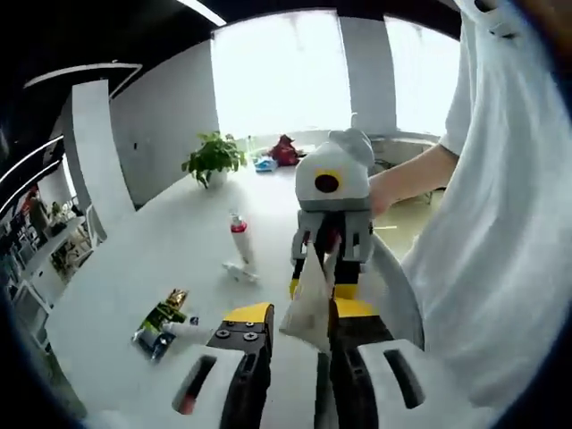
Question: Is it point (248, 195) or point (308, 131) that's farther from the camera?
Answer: That would be point (308, 131).

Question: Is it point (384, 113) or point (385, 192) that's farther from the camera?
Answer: That would be point (384, 113).

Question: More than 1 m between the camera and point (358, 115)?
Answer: yes

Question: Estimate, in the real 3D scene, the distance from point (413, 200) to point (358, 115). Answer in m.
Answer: About 1.37 m apart.

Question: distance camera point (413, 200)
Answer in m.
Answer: Close to 2.23 m.

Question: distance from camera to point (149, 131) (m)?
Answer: Somewhere near 2.28 m.

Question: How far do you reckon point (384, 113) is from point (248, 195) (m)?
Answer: I'd say 2.15 m.

